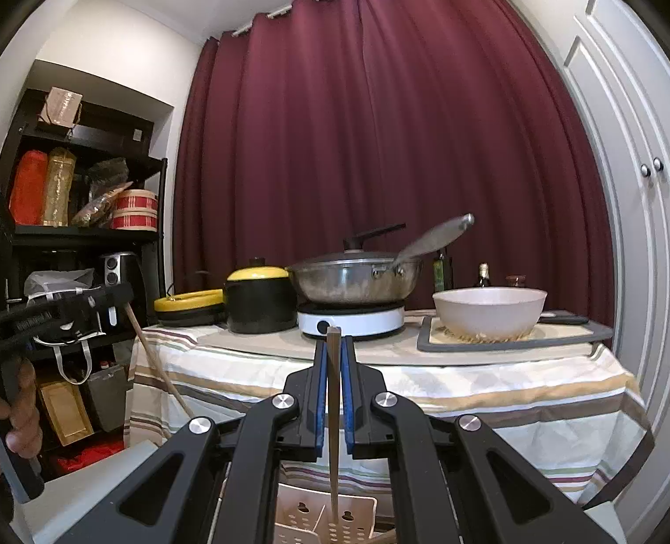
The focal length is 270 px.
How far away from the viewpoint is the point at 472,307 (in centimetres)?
38.6

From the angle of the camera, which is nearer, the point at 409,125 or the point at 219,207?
the point at 409,125

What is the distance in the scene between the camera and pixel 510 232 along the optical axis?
2.416 ft

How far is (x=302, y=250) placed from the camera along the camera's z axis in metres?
1.032

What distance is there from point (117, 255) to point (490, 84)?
5.050 feet

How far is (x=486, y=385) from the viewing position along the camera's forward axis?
324mm

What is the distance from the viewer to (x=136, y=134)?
1030 mm

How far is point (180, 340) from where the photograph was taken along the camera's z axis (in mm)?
639

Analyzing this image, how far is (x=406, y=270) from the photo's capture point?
510mm

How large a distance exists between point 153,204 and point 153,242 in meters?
0.171

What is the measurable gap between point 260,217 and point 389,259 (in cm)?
72.4

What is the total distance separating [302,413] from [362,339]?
0.479 meters

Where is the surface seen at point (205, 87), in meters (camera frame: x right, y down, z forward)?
(-0.694, -1.006, 1.076)

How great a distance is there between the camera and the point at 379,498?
1.145ft

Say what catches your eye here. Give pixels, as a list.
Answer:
- darker wooden chopstick [333, 424]

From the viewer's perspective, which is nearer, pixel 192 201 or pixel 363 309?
pixel 363 309

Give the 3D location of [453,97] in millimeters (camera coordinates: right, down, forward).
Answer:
(429, -638, 752)

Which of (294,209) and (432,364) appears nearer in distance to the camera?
(432,364)
